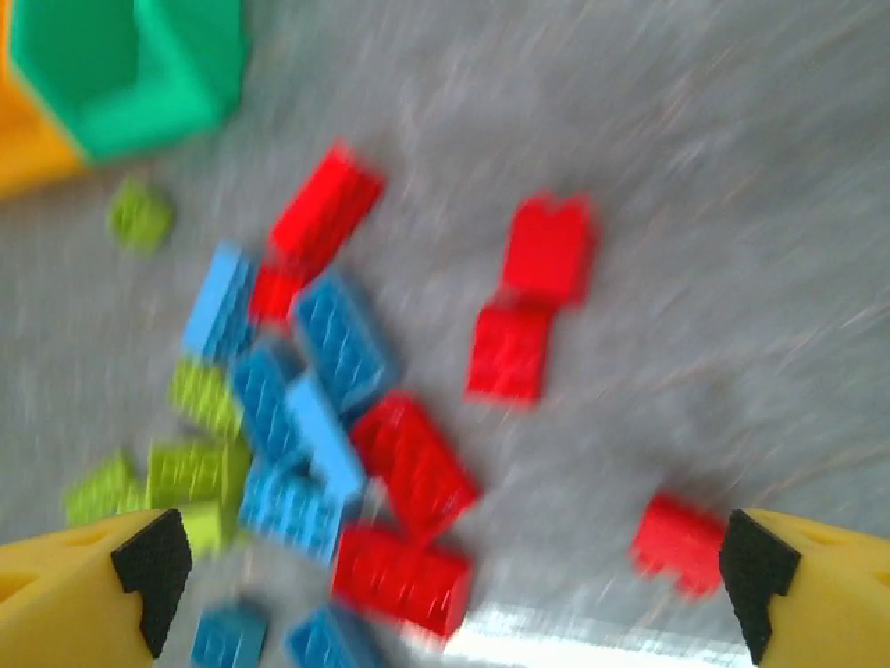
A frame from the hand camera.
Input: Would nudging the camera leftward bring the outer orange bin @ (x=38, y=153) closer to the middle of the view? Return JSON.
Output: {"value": "yes"}
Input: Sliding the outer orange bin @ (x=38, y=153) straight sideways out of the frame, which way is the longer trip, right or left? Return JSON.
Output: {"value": "right"}
